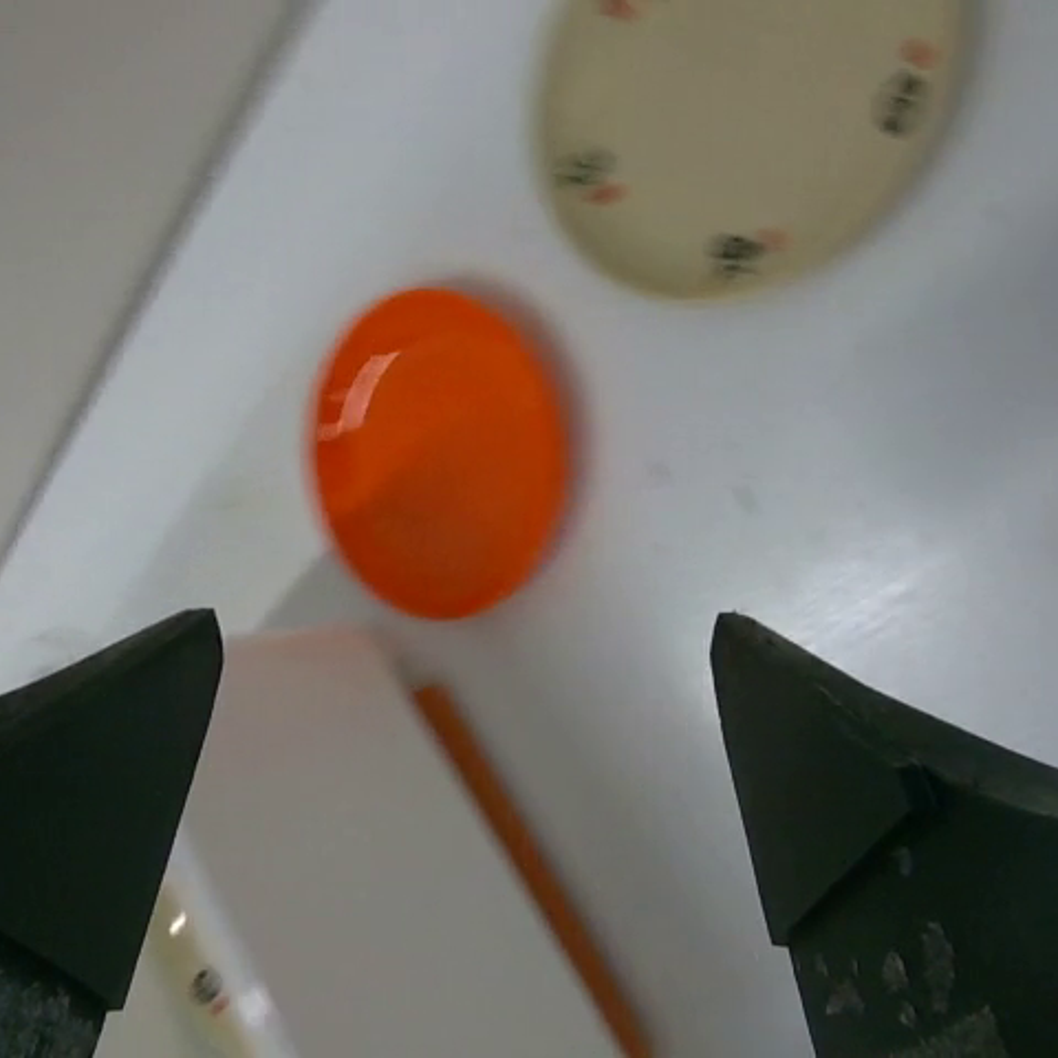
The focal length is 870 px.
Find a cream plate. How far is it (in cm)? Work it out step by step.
Pixel: (728, 142)
Edge pixels: (538, 148), (926, 148)
Size in the image = 926 - 538 = 388 px
Actual size ≈ 15.3 cm
Depth = focal length * actual size / size in the image = 870 * 15.3 / 388 = 34.3 cm
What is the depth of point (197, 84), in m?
0.43
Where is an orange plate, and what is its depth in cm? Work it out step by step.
Pixel: (439, 419)
Edge pixels: (440, 289), (440, 618)
Size in the image = 618 - 289 = 329 px
Actual size ≈ 15.6 cm
Depth = focal length * actual size / size in the image = 870 * 15.6 / 329 = 41.3 cm
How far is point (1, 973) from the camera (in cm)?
8.5
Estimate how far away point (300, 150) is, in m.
0.47
